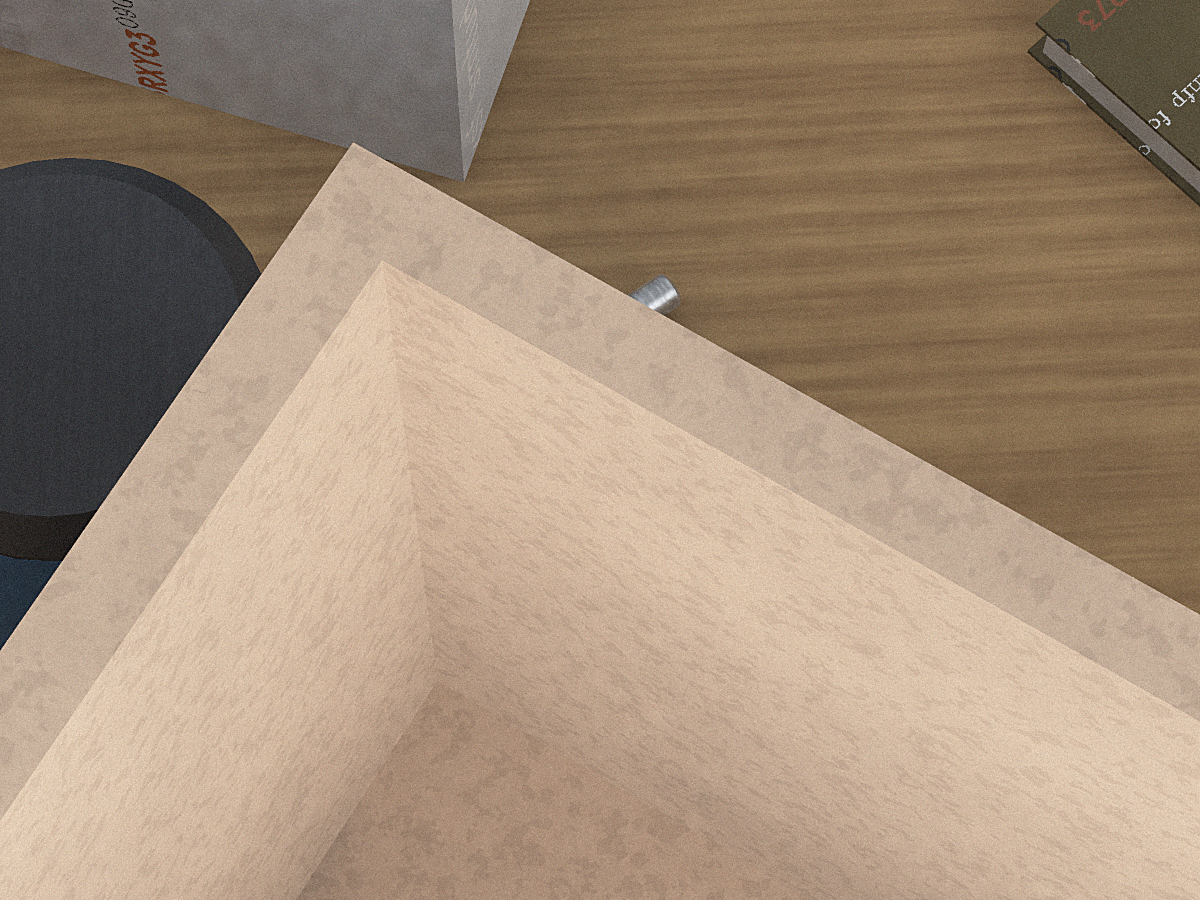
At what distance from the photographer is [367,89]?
1.756 feet

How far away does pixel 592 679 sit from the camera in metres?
0.473

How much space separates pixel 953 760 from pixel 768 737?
0.043m

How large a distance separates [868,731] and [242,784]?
0.084 m

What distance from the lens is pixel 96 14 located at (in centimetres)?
54.1

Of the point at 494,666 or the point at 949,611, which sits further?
the point at 494,666

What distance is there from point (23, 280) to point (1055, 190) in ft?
0.700

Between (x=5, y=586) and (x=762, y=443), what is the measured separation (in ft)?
0.347

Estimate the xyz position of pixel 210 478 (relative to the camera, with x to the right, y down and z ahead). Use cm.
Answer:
(-4.2, 0.3, 35.9)

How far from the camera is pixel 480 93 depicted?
0.547 metres

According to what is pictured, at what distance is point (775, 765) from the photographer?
1.503 ft

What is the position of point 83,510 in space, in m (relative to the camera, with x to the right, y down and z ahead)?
(-0.062, 0.007, 0.396)

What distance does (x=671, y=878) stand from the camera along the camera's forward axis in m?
0.515

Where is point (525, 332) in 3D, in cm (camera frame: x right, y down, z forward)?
(-0.8, -1.3, 36.6)

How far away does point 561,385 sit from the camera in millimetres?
371

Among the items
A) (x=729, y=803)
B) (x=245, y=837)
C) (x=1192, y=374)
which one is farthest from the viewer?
(x=1192, y=374)

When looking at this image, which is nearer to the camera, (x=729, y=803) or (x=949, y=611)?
(x=949, y=611)

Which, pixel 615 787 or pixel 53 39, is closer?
pixel 615 787

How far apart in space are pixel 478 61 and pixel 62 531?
0.536ft

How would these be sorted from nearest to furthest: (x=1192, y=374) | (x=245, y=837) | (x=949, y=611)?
(x=949, y=611) → (x=245, y=837) → (x=1192, y=374)

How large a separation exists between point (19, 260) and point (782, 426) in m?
0.104

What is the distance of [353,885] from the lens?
514 mm

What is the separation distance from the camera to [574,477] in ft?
1.304
